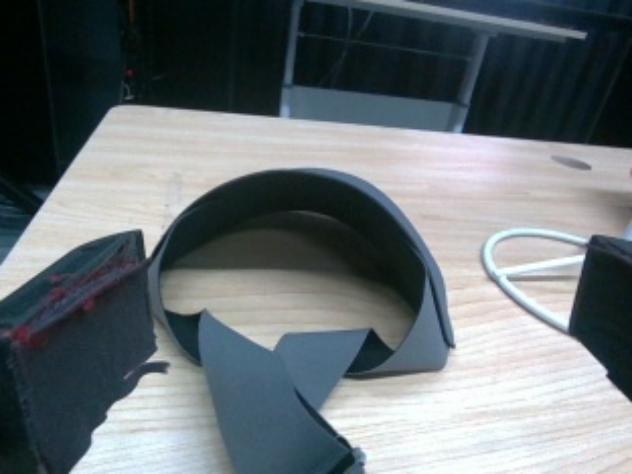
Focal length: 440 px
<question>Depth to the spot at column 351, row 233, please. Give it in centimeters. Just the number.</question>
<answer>30.8</answer>
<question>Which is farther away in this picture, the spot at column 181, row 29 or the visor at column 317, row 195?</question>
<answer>spot at column 181, row 29</answer>
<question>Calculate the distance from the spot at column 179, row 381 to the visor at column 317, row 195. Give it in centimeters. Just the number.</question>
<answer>11.0</answer>
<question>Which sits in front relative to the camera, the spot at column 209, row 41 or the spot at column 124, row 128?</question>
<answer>spot at column 124, row 128</answer>
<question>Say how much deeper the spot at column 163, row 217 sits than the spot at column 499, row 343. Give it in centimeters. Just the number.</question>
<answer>6.4</answer>
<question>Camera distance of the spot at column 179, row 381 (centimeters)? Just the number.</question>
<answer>18.1</answer>
